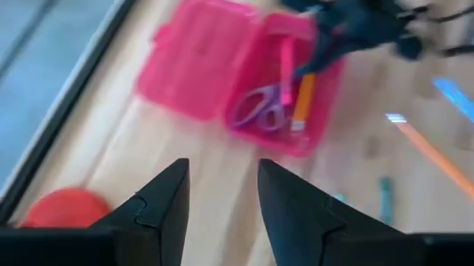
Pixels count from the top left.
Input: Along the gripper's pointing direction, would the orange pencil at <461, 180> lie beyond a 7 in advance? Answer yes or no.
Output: yes
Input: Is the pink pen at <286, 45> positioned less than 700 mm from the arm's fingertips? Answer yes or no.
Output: yes
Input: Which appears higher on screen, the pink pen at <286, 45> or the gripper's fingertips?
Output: the pink pen at <286, 45>
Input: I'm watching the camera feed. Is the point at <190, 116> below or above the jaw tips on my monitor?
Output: above
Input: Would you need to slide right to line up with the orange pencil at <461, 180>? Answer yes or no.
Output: yes
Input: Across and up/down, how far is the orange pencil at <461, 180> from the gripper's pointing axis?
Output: right 12.7 in, then down 5.4 in
